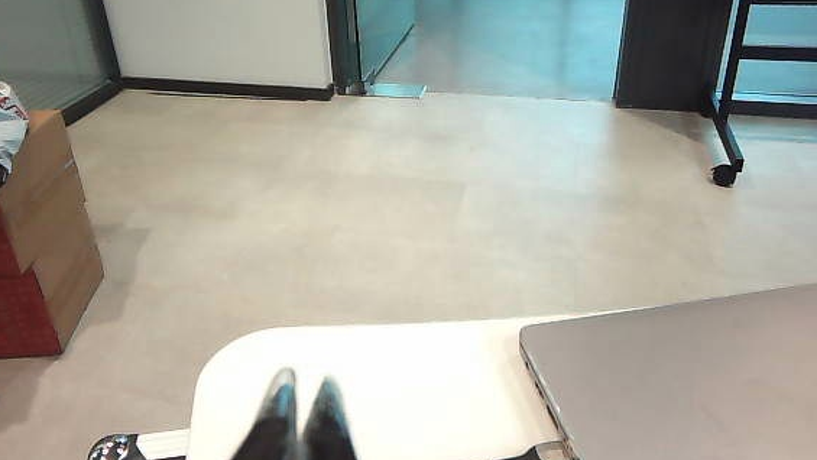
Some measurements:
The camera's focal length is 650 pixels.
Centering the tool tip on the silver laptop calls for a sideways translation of 19 cm right.
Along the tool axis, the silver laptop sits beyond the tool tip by 19 cm.
